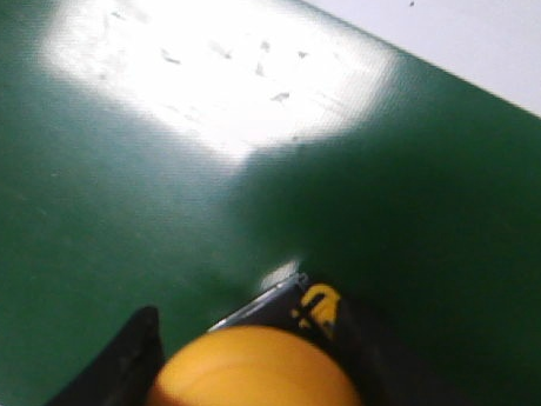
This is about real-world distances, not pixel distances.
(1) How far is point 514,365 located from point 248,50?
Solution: 11.5 centimetres.
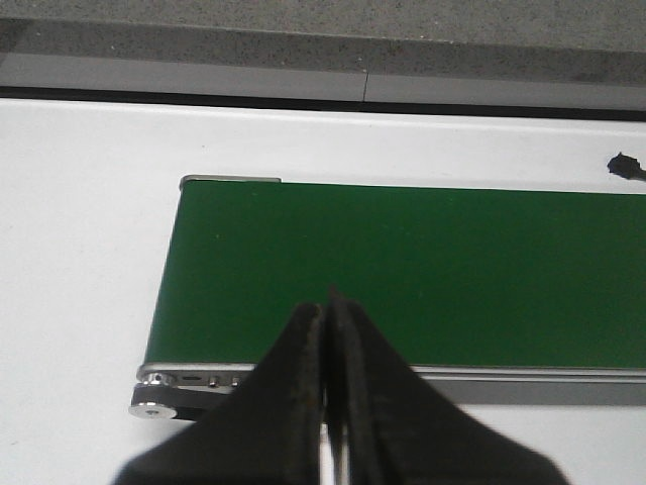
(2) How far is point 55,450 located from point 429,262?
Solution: 28.5 centimetres.
